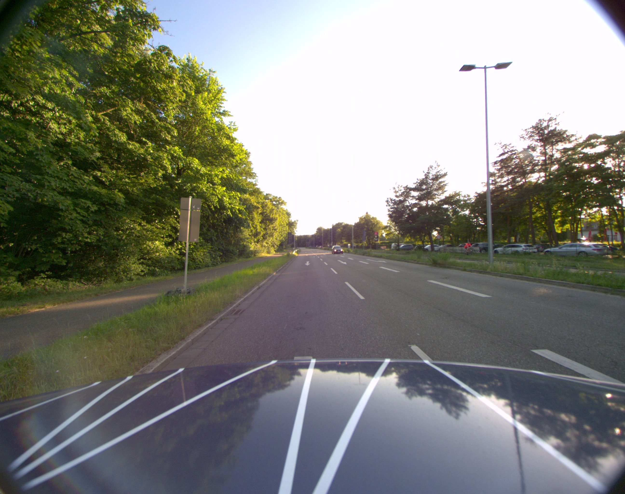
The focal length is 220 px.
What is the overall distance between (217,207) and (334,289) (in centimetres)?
1046

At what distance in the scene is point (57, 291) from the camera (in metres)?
7.25

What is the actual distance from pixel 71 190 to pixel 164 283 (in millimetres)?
4449

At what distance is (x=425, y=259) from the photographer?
15886mm

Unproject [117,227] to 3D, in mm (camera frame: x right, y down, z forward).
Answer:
(-7771, -855, 8672)

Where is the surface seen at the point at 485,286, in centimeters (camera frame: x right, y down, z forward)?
(623, 133, 798)

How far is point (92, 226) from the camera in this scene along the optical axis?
8.10m

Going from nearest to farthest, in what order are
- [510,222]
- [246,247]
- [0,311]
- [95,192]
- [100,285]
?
[0,311] < [95,192] < [100,285] < [246,247] < [510,222]

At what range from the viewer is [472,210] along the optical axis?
47952mm

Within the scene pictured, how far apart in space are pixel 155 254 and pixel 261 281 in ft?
18.1

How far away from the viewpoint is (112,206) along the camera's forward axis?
8.30m

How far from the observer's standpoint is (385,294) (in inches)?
288

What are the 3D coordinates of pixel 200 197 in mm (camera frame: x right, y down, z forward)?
(-5986, -2739, 11584)

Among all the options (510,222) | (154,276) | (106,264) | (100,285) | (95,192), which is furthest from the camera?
(510,222)

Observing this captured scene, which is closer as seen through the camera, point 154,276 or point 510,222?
point 154,276

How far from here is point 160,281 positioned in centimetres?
969

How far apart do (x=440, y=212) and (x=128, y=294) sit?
1583 inches

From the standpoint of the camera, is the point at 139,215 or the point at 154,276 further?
the point at 154,276

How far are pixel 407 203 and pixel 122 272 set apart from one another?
41478mm

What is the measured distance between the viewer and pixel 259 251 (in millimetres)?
32148

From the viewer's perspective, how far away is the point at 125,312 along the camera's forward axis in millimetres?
5601

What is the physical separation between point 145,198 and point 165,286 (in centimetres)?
475

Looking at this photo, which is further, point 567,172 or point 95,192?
point 567,172
